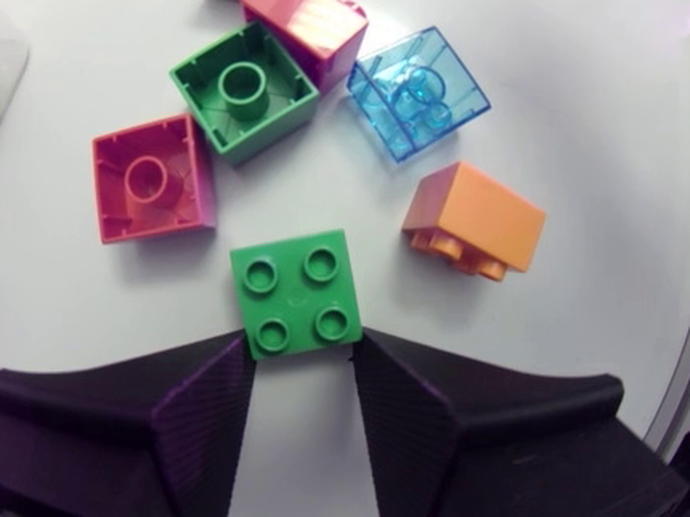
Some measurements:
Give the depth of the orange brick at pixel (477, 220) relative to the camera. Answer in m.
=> 0.087 m
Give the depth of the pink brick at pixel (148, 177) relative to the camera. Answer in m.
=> 0.099 m
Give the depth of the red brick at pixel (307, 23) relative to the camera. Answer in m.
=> 0.086 m
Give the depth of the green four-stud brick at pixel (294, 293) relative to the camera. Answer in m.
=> 0.098 m
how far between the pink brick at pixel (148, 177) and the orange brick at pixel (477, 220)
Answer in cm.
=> 9.2 cm
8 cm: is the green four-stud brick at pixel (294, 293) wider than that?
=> nope
